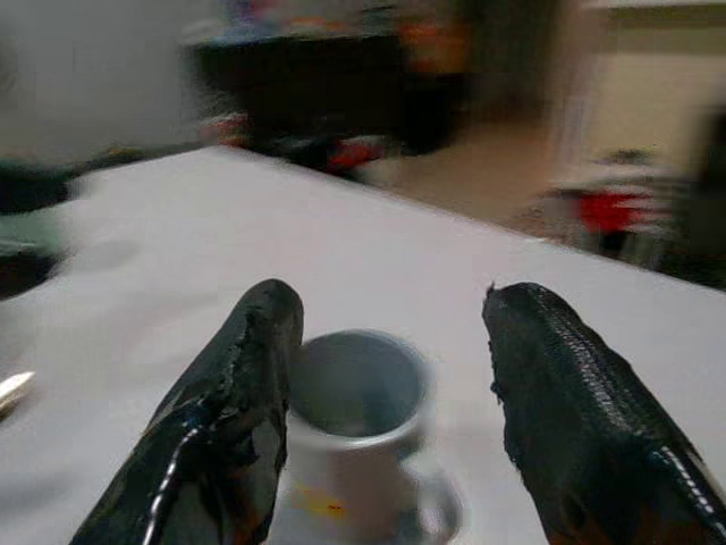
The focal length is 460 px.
The point at (194,156) — depth? Tell me briefly.
0.937 meters or so.

From the camera, how far is the point at (348,348)? Tell me briefly.
Roughly 0.252 meters from the viewpoint.

what is distance between the point at (146,346) and the point at (49,407)
Tell me briefly.
roughly 0.079 meters

For the point at (49,407) and the point at (146,346), whose distance to the camera is larger? Tell me briefly.
The more distant is the point at (146,346).

Measure how far the point at (403,419) and the point at (336,445) are from each other. Tell me briefly.
0.061 meters or so.

The point at (594,383) to the point at (194,156), how far? Tell me briefly.
Straight line: 0.984 meters.

